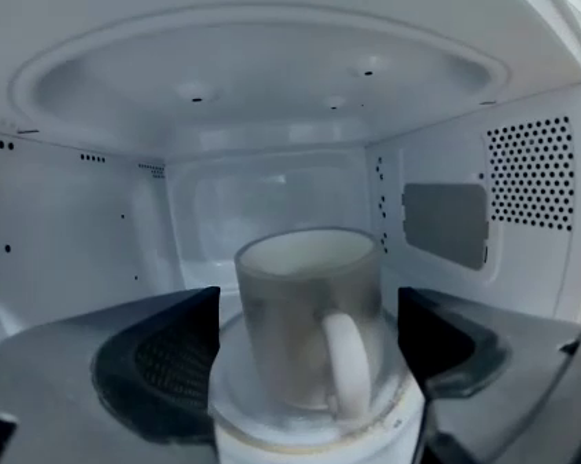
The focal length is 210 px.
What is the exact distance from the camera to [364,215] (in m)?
0.299

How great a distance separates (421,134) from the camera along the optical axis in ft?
0.532

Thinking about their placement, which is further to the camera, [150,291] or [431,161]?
[150,291]

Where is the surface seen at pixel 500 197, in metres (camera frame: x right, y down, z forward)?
(0.143, -0.017, 0.101)

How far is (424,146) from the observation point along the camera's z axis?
16.3 cm

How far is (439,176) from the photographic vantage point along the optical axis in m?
0.155

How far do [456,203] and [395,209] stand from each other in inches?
3.65

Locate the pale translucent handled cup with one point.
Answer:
(298, 289)

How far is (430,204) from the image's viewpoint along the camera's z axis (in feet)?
0.574

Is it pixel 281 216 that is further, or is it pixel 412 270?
pixel 281 216

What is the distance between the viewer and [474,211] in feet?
0.414

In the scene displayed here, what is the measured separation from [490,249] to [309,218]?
215 millimetres

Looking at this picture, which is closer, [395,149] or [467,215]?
[467,215]

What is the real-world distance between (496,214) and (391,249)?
0.156 m

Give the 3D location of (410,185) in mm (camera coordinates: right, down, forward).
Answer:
(130, -47, 198)

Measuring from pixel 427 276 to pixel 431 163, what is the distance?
119 millimetres

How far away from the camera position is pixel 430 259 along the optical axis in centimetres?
18.9

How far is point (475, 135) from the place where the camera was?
106 millimetres
